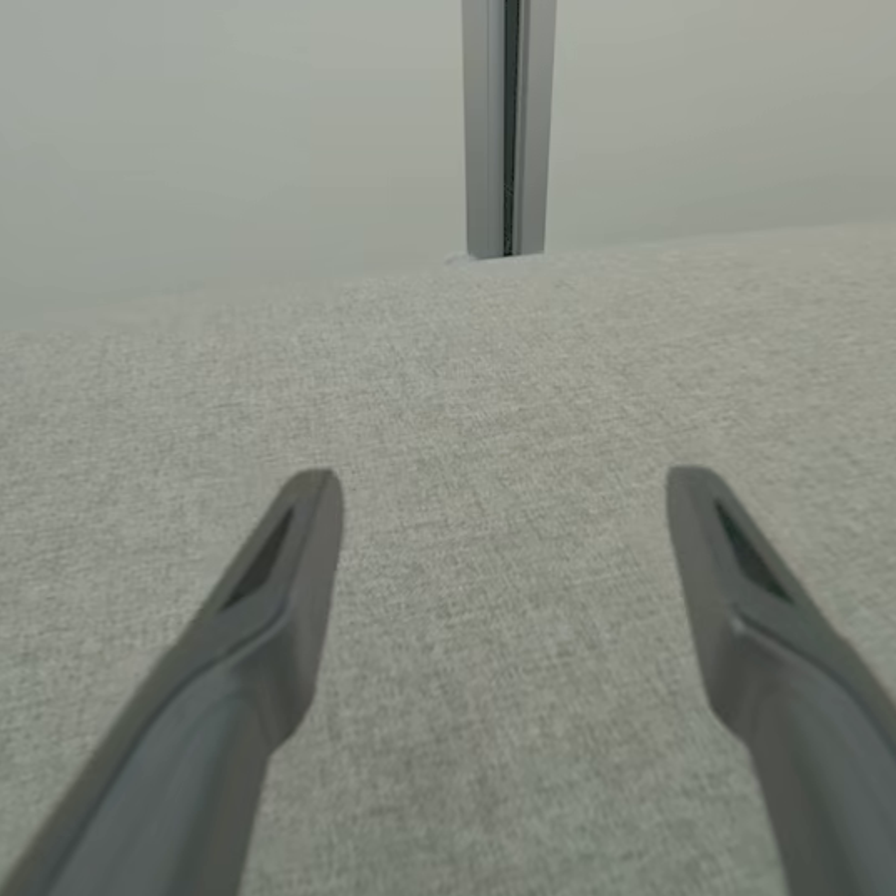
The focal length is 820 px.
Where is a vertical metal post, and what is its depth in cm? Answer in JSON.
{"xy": [513, 149], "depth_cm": 61.4}
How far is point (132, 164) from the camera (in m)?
0.546
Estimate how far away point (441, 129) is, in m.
0.586
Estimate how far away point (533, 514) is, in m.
0.173
